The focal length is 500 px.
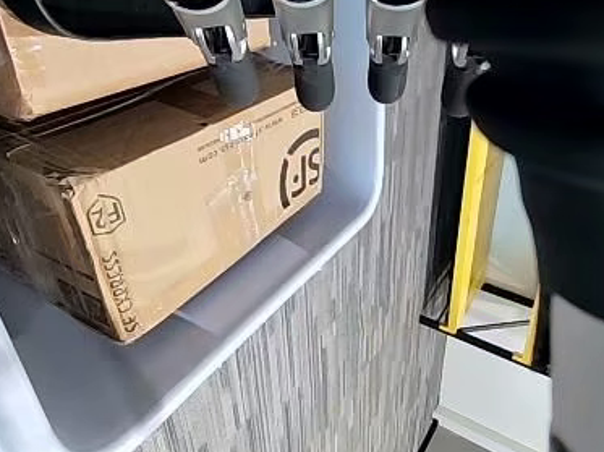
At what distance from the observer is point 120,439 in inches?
13.47

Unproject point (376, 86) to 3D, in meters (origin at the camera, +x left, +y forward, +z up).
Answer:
(-0.027, 0.178, 0.050)

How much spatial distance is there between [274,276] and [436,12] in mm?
405

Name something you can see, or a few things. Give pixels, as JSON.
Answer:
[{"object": "cardboard box", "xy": [136, 211]}]

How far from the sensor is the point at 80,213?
31.2 centimetres

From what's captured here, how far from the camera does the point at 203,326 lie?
41.5 cm

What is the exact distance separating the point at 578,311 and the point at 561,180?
1.8cm

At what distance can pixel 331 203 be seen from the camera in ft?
1.771

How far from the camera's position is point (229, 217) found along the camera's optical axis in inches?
16.53

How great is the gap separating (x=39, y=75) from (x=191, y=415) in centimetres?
93.6

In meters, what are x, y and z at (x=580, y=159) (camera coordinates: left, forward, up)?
(-0.030, 0.053, 0.007)

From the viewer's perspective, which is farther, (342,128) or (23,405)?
(342,128)

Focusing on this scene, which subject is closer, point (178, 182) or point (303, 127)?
point (178, 182)

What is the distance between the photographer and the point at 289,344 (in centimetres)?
134.1

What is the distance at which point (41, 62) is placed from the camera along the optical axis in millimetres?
286

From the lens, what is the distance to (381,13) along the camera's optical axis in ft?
0.457

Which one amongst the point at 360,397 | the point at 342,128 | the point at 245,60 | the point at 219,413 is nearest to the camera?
the point at 245,60

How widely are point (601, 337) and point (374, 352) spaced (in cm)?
187.1
